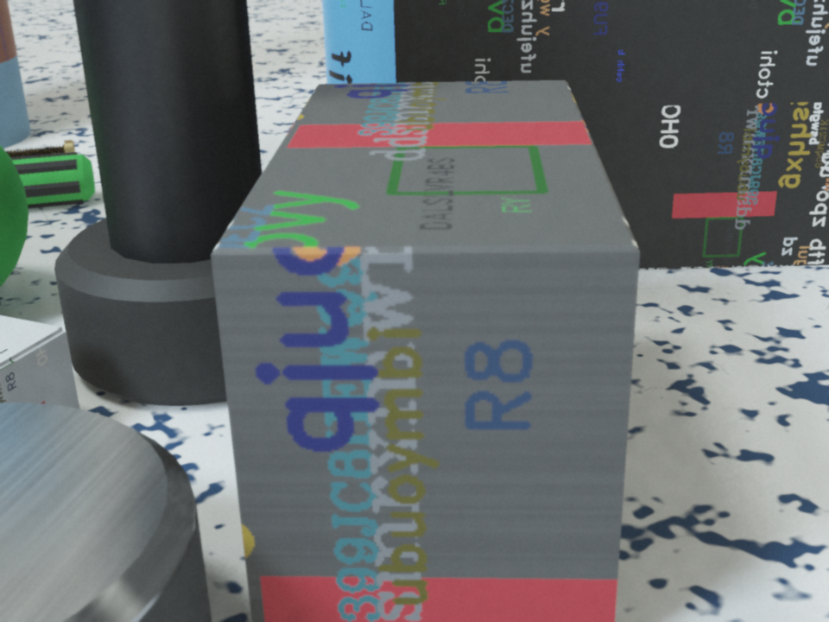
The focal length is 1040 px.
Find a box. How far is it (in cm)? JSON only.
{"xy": [430, 359], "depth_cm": 15.9}
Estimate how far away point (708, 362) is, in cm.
28.2
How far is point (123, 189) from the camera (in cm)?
25.8
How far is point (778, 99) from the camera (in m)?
0.320
